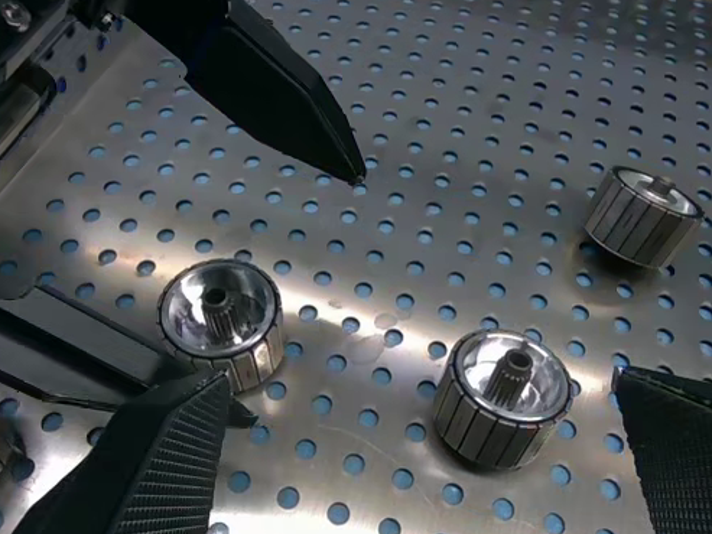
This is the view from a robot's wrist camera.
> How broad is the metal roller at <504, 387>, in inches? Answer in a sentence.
To grasp the metal roller at <504, 387>, the gripper must open about 1.4 inches.
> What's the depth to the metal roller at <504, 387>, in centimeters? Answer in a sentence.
The metal roller at <504, 387> is at a depth of 16.7 centimeters.
